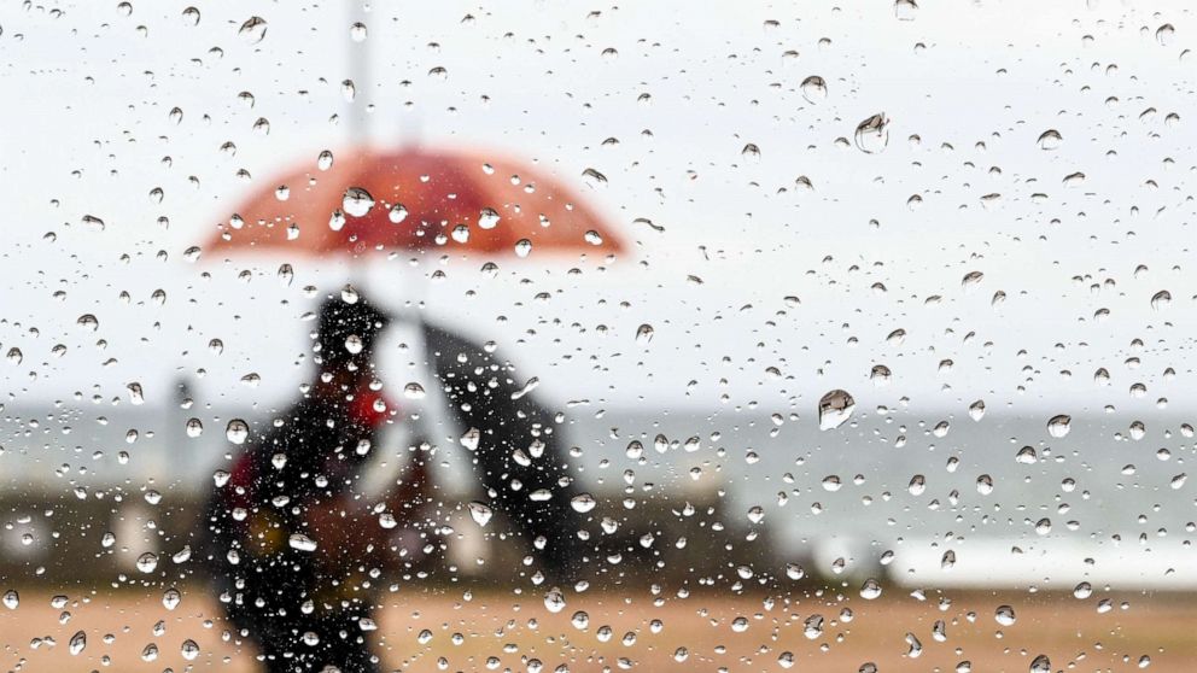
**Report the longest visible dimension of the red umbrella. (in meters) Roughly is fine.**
0.9

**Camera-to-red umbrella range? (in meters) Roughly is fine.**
3.8

